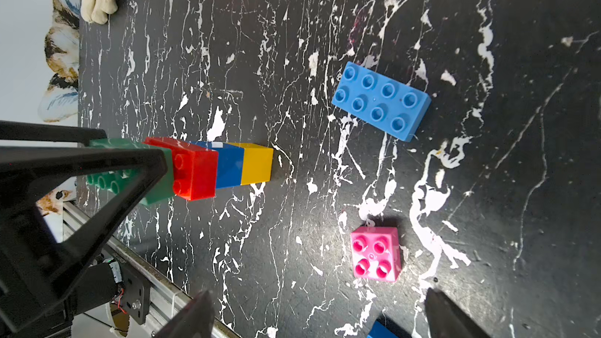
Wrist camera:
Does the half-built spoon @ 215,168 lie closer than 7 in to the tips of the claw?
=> yes
